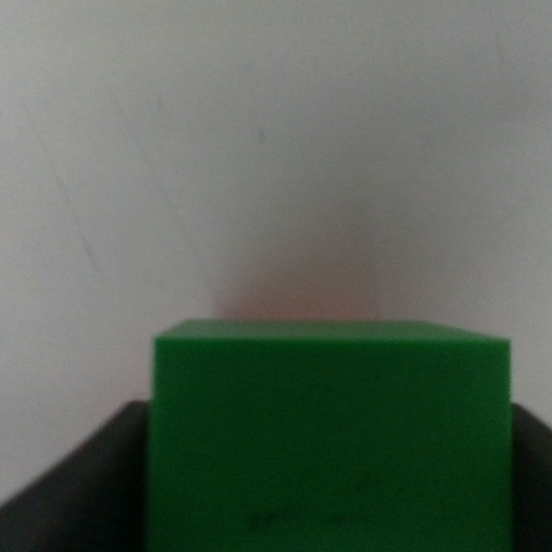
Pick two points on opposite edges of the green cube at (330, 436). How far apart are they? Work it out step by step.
Actual size ≈ 5.0 cm
Endpoints: (149, 436), (509, 436)
Size in the image = 509 - 149 = 360 px
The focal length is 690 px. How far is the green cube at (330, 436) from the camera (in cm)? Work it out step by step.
Distance = focal length × actual size / size in the image = 690 × 5.0 / 360 = 9.6 cm
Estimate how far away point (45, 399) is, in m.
0.178
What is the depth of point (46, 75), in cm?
18.3
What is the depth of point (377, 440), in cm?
9.2
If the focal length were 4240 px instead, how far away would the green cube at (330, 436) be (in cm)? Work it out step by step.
Distance = focal length × actual size / size in the image = 4240 × 5.0 / 360 = 58.9 cm
